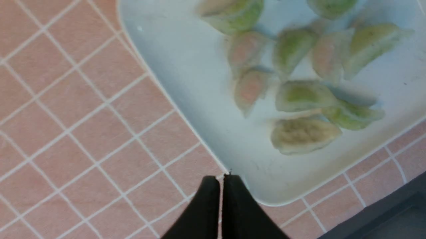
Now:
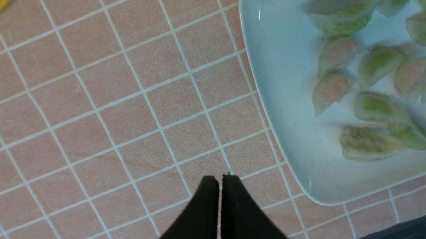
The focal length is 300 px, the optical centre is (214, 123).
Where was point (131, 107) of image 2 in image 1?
[61, 149]
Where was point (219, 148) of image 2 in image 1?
[161, 170]
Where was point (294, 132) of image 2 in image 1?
[226, 138]
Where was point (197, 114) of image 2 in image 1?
[128, 141]
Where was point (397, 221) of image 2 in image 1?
[363, 205]
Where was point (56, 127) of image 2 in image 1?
out of view
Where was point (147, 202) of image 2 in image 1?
[105, 237]
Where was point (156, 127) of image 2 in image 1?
[92, 163]
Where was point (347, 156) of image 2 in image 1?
[284, 153]
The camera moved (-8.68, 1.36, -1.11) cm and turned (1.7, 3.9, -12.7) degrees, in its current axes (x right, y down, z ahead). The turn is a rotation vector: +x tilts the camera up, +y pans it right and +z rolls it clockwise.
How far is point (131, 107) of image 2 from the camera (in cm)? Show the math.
In image 1: (61, 149)
Lens distortion: small
With the camera's turn undone = (61, 149) rotated by (-1.7, -3.9, 12.7) degrees = (31, 121)
Parallax in x = 31 - 131 = -100 px
Pixels from centre = 31 - 214 = -183 px
Depth = (focal length · move right - pixels from centre · move ahead) / parallax = (300 · (-8.68) - (-183) · (-1.11)) / (-100) = (-2604 - 203.13) / (-100) = -2807.13 / (-100) = 28.1 cm
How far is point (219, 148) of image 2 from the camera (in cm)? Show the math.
In image 1: (161, 170)
Lens distortion: small
With the camera's turn undone = (161, 170) rotated by (-1.7, -3.9, 12.7) degrees = (129, 165)
Parallax in x = 129 - 219 = -90 px
Pixels from centre = 129 - 214 = -85 px
Depth = (focal length · move right - pixels from centre · move ahead) / parallax = (300 · (-8.68) - (-85) · (-1.11)) / (-90) = (-2604 - 94.35) / (-90) = -2698.35 / (-90) = 30.0 cm
